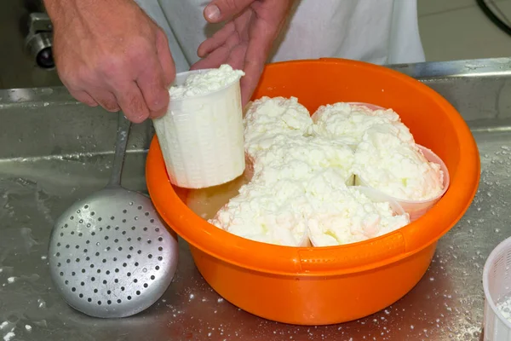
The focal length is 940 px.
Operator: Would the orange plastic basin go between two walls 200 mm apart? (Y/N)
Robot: N.
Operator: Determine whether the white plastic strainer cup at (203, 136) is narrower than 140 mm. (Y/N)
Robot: Y.
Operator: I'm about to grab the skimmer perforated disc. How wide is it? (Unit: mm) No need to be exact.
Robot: Around 155 mm.
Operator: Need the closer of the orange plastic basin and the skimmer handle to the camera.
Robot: The orange plastic basin.
